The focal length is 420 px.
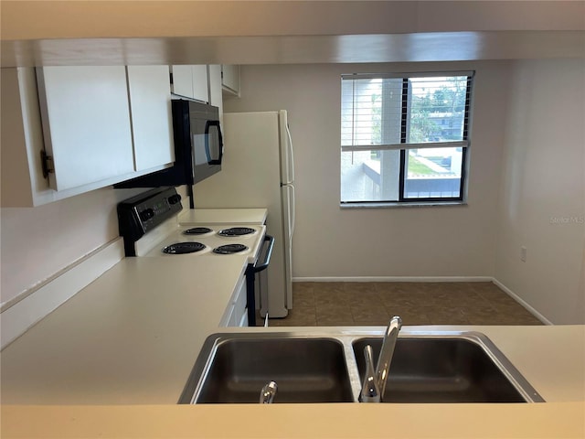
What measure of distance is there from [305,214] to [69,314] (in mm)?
2956

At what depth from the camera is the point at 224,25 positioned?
513 mm

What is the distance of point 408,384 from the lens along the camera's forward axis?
4.01 feet

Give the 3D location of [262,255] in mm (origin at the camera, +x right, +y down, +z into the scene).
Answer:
(-179, 218, 2541)

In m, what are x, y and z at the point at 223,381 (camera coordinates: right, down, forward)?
(-0.20, 0.46, 1.20)

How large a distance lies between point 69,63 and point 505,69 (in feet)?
13.4

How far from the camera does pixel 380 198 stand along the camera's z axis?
428 centimetres

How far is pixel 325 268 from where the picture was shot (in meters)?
4.34

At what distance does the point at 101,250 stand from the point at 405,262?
318 centimetres

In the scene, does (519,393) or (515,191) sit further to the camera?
(515,191)

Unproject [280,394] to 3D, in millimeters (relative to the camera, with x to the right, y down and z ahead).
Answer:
(-35, 499, 1202)

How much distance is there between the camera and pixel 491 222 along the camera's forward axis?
165 inches

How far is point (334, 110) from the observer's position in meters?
4.01

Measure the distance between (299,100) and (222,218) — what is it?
1.55 meters

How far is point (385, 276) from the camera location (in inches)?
171

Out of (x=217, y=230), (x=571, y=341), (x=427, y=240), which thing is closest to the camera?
(x=571, y=341)

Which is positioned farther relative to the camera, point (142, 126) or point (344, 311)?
point (344, 311)

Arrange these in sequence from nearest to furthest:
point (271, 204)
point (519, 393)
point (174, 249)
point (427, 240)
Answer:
point (519, 393), point (174, 249), point (271, 204), point (427, 240)

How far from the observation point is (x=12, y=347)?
3.94ft

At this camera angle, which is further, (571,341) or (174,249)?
(174,249)

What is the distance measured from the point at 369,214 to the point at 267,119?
4.88ft

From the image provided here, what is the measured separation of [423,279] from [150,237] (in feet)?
9.72

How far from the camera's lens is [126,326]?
1324 mm
